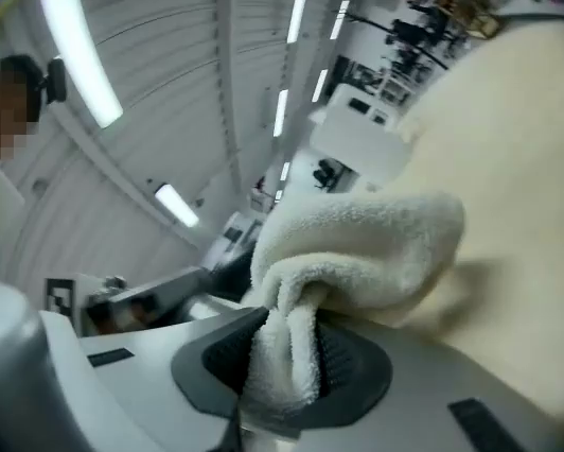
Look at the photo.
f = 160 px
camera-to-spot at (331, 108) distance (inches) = 13.1
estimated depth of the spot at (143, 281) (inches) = 104.1
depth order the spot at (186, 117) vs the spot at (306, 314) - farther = spot at (186, 117)
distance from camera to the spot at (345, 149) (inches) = 14.9
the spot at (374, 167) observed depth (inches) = 14.4
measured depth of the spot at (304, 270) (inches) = 3.3
